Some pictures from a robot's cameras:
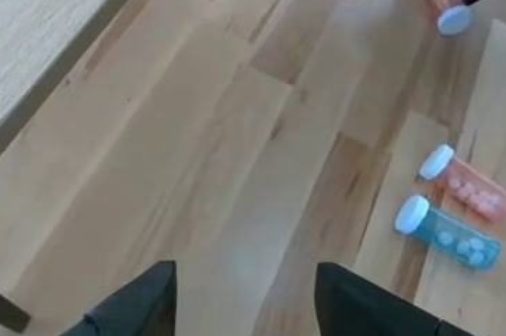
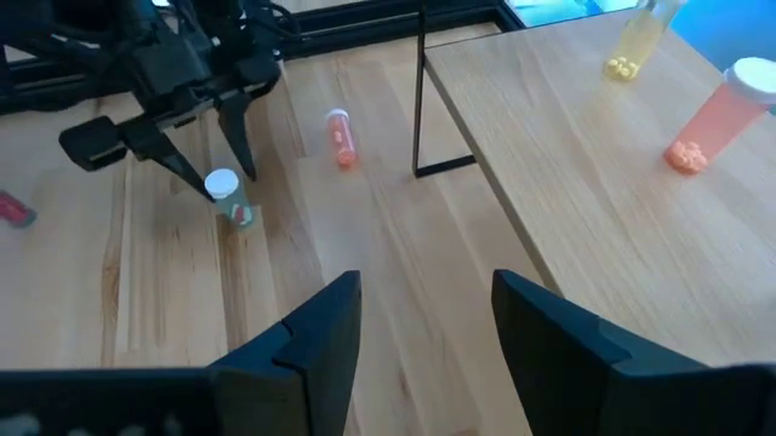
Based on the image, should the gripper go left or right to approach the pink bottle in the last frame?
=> right
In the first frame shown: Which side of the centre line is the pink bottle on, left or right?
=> right
